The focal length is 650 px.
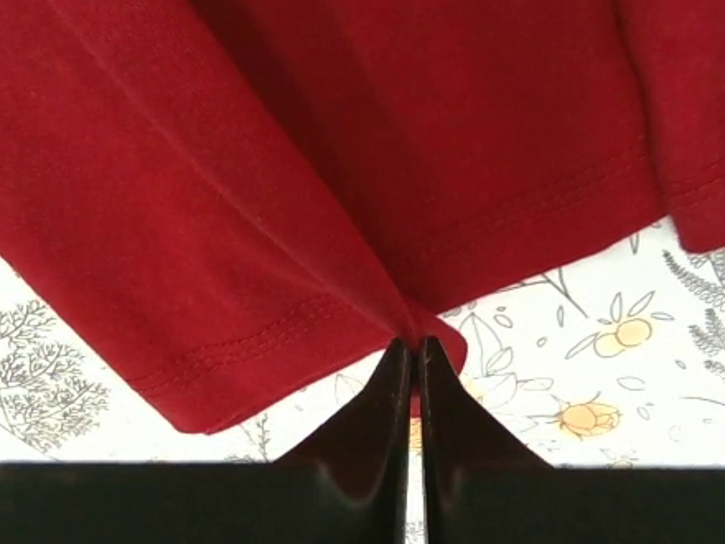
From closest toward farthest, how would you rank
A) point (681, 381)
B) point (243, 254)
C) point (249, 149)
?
point (249, 149) → point (243, 254) → point (681, 381)

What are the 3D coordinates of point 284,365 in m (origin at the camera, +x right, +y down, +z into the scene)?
(-0.022, 0.027, 0.190)

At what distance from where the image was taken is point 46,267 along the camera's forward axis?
0.574 feet

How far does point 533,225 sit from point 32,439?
182mm

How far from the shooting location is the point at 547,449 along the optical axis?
0.701ft

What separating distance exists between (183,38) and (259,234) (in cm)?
5.0

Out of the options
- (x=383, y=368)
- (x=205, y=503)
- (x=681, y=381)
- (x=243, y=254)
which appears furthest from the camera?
(x=681, y=381)

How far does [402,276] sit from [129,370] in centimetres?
8.6

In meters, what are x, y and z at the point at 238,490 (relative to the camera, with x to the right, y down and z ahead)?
(-0.006, 0.011, 0.034)

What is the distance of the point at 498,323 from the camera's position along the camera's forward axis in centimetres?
18.1

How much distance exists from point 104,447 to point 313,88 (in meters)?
0.15

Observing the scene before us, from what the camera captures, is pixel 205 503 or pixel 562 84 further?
pixel 562 84

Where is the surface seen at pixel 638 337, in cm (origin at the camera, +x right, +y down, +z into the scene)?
(8.0, 1.9, 18.0)

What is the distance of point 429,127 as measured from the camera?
0.14 meters

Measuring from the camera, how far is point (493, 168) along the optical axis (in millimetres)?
149

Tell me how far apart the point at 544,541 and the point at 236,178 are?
12.7cm

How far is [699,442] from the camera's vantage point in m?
0.21

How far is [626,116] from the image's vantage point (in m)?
0.14

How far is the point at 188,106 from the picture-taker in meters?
0.14

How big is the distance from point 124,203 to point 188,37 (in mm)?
50

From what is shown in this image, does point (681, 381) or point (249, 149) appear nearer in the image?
point (249, 149)

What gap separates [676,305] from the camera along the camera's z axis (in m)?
0.17

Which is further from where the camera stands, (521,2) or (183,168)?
(183,168)
